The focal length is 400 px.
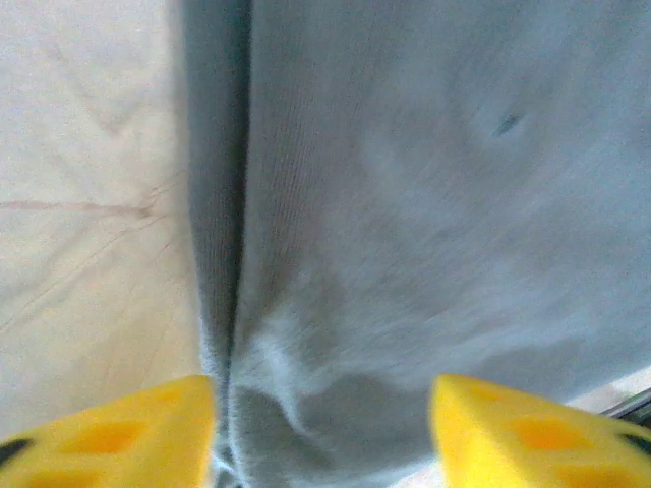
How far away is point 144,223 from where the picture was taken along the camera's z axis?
80mm

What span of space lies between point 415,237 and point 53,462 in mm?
95

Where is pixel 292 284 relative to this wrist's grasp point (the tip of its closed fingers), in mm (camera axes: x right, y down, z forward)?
(-8, -25, 10)

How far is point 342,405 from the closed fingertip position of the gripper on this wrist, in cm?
4.8

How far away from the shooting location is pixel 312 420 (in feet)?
0.43

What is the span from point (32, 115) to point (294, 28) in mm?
50

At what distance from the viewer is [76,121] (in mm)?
68

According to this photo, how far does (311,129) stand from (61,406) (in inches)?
3.21

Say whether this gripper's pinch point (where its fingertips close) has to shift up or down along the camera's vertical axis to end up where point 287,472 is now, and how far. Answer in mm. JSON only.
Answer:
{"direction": "down", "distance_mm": 43}

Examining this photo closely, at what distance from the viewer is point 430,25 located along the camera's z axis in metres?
0.09

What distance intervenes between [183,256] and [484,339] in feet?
0.42

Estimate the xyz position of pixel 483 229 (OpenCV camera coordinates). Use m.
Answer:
(0.053, -0.005, 0.128)

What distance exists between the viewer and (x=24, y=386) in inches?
3.15

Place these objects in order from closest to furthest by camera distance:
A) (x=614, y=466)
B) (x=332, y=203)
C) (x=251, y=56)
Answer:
(x=614, y=466) → (x=251, y=56) → (x=332, y=203)

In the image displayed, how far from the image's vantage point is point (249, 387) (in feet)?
0.36

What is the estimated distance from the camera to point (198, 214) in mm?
85

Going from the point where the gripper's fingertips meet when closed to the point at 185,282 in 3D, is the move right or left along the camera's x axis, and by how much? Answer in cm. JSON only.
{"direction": "left", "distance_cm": 3.1}

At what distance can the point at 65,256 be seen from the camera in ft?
0.25

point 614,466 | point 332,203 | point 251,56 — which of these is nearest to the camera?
point 614,466

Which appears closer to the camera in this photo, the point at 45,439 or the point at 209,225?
the point at 45,439

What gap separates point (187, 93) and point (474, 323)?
13.0 centimetres

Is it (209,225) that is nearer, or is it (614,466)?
(614,466)

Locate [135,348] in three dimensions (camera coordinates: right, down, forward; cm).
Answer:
(-4.1, 2.3, 8.9)

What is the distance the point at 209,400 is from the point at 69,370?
3.0 centimetres

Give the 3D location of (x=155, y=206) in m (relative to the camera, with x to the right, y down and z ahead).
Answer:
(-0.033, -0.008, 0.080)

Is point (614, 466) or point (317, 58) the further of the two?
point (317, 58)

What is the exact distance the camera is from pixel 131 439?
71 mm
